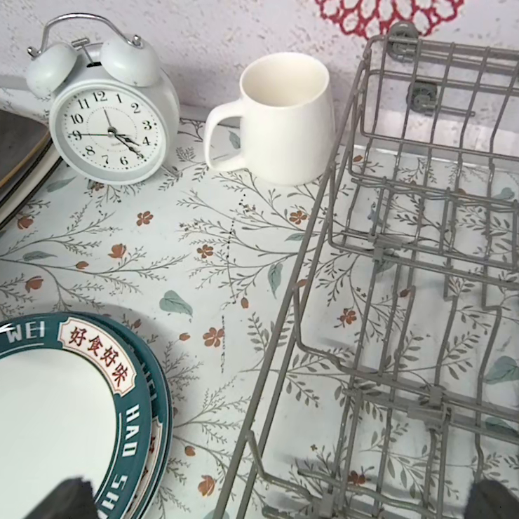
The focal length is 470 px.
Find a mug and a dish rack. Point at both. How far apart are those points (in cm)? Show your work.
Mug: pixel (294, 154), depth ~ 43.4 cm
Dish rack: pixel (508, 166), depth ~ 46.6 cm
Difference across the image ~ 21.3 cm
Depth difference = 46.6 - 43.4 = 3.2 cm
Straight-line distance = sqrt(difference across the image**2 + depth difference**2) = sqrt(21.3**2 + 3.2**2) = 21.5 cm
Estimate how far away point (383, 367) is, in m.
0.345
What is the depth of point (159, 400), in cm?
32.1
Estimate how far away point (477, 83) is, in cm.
44.2
